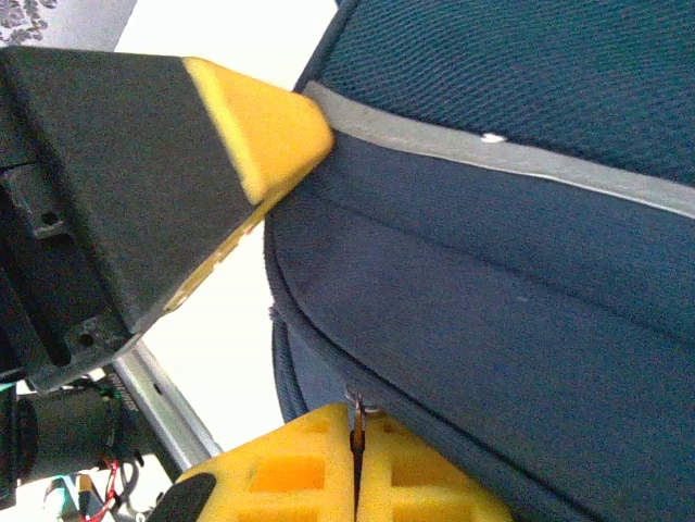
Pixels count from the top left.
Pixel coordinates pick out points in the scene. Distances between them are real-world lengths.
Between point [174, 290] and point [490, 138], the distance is 7.8 cm.
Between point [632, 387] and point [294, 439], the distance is 6.1 cm.
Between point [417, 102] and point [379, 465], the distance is 8.6 cm.
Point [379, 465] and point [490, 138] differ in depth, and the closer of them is point [379, 465].
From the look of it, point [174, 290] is 8.7 cm from the camera.
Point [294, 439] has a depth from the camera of 7.4 cm.
